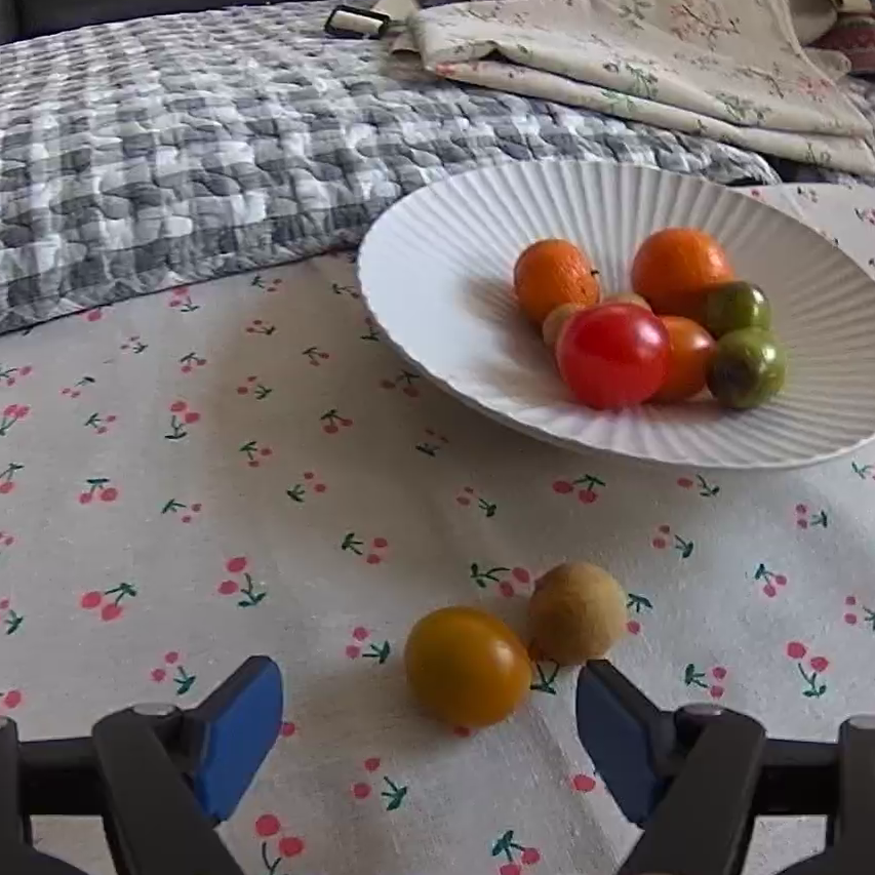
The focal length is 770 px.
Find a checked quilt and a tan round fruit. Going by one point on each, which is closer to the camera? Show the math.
Checked quilt: at (50, 152), depth ≈ 32.3 cm
Tan round fruit: at (575, 610), depth ≈ 19.3 cm
Comparison: 19.3 < 32.3
Answer: tan round fruit
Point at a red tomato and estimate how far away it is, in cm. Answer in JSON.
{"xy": [611, 352], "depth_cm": 23.2}
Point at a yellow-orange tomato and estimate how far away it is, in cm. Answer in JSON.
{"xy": [468, 664], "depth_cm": 18.0}
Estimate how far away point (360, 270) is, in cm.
26.6
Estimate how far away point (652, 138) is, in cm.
39.6
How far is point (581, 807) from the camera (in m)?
0.174
